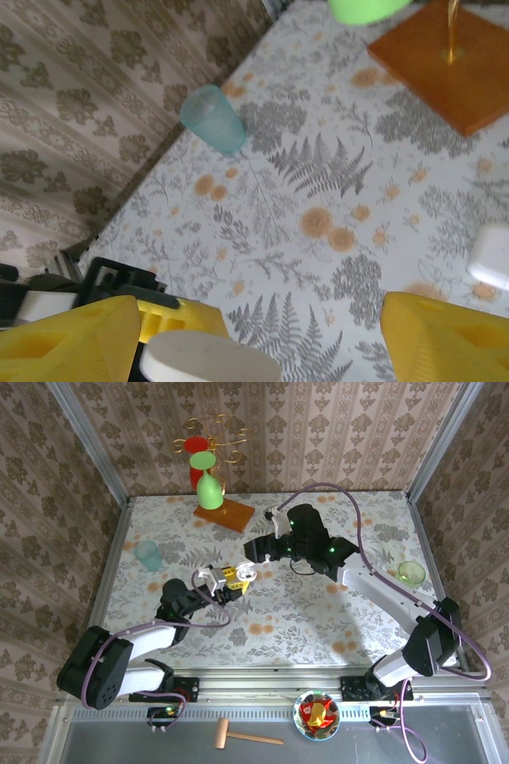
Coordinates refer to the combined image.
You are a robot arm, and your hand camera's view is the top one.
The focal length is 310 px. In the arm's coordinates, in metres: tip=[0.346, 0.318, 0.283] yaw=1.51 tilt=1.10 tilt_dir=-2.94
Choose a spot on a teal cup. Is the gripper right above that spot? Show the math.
Teal cup: at (214, 119)
Where the gripper would land: (391, 369)
Gap right in the image ≈ -0.155 m
Gap up in the image ≈ 0.320 m
Image right, in the arm's axes = (cos(yaw), sin(yaw)) = (cos(1.51), sin(1.51)) = (0.061, 0.998)
Image up, in the arm's axes = (-sin(yaw), cos(yaw)) = (-0.998, 0.061)
Move = gap right · image right + gap up · image up = -0.155 · (0.061, 0.998) + 0.320 · (-0.998, 0.061) = (-0.329, -0.135) m
Target = tip + move = (0.346, 0.318) + (-0.329, -0.135) = (0.017, 0.183) m
Distance to move = √((-0.329)² + (-0.135)²) = 0.356 m
Lined up (within 0.02 m)? 0.356 ≥ 0.02, so no
